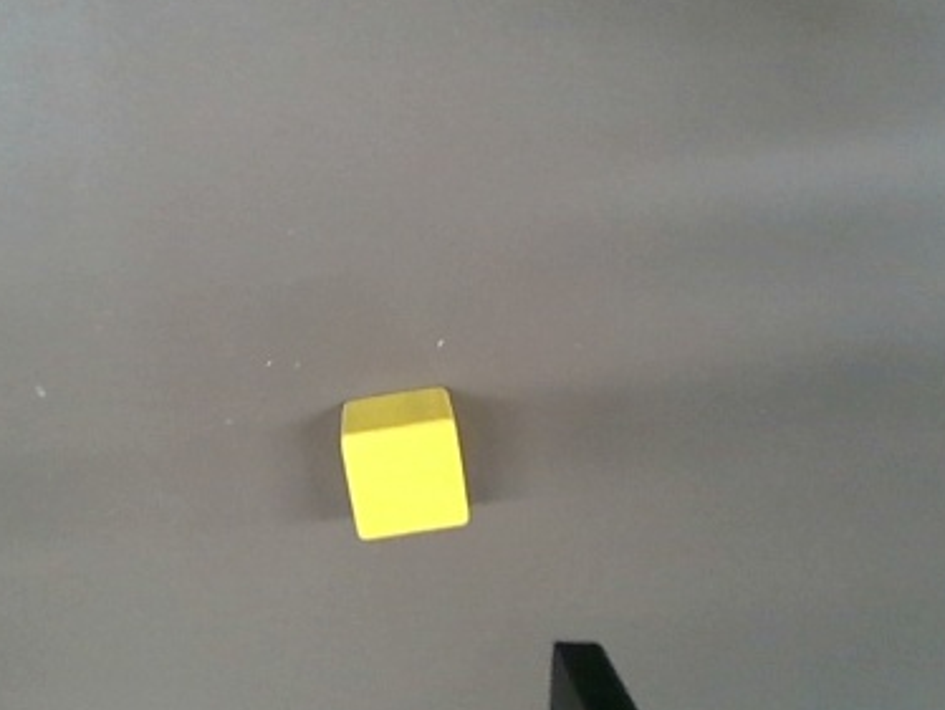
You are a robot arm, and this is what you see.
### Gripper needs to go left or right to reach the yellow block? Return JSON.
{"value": "right"}

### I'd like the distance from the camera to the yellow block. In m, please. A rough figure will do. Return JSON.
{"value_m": 0.41}

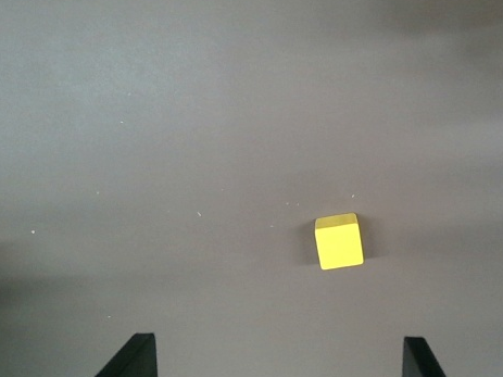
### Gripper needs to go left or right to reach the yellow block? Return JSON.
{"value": "right"}

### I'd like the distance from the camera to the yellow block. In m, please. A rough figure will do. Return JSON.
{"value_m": 0.47}

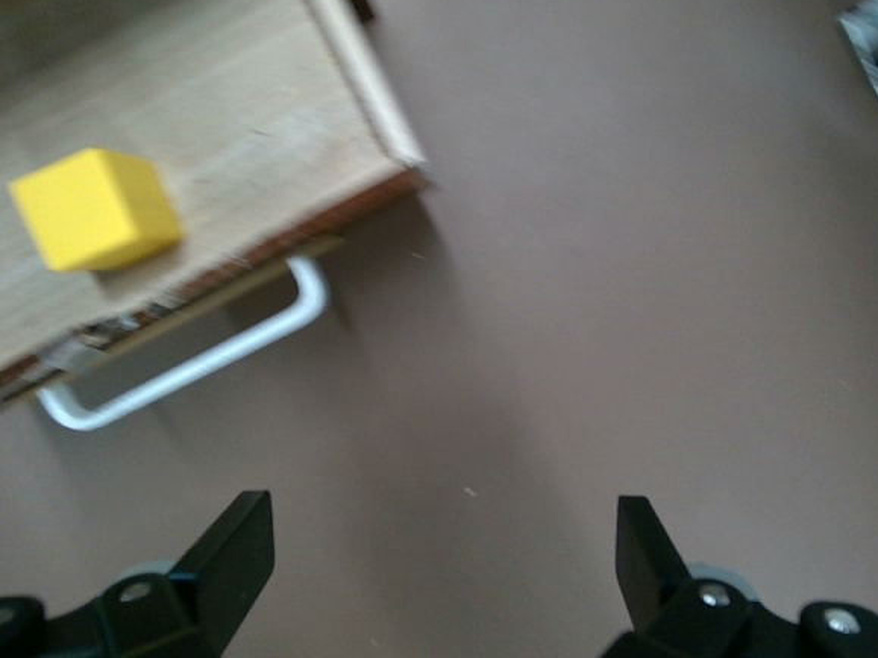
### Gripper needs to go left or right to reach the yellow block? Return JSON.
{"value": "left"}

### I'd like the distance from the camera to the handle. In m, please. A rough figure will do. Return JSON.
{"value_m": 0.33}

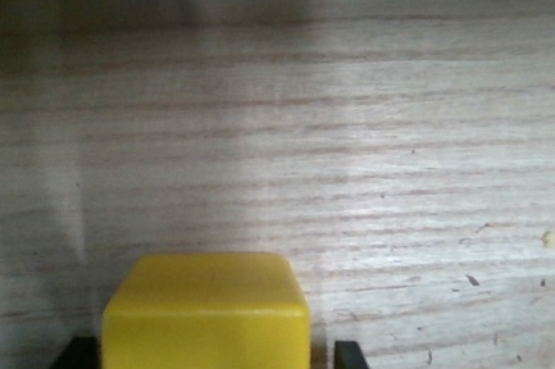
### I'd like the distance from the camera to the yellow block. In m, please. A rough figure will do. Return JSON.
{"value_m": 0.11}

